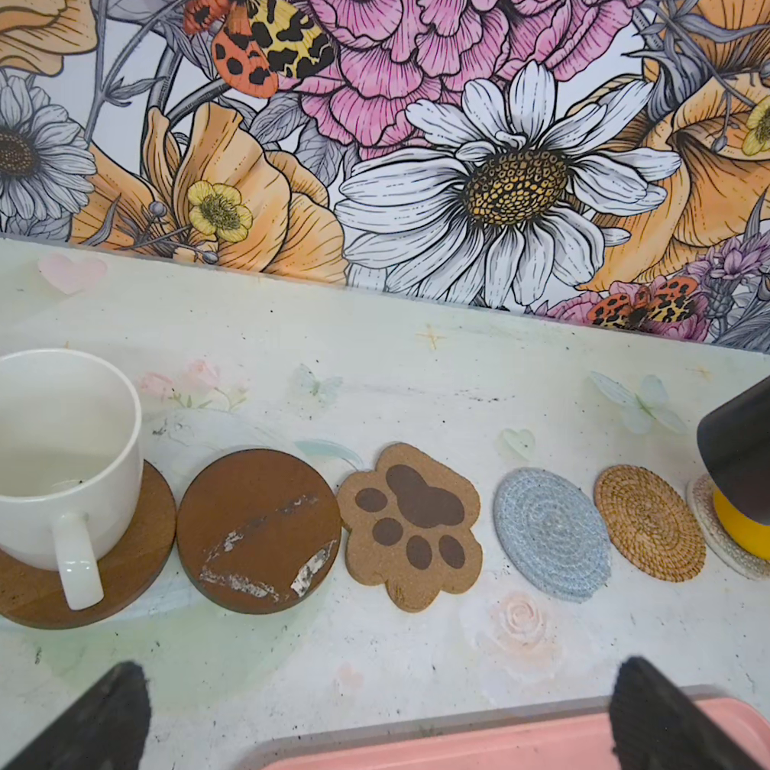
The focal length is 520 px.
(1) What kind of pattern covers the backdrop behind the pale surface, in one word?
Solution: Floral
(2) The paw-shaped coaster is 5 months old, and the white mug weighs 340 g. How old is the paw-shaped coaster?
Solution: 5 months
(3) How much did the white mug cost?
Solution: Can't tell from the photo
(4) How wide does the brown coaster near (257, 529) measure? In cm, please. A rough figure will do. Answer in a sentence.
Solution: The brown coaster near (257, 529) has a width of 11 cm.
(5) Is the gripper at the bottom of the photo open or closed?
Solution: It's open
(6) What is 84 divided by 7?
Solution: It's 12
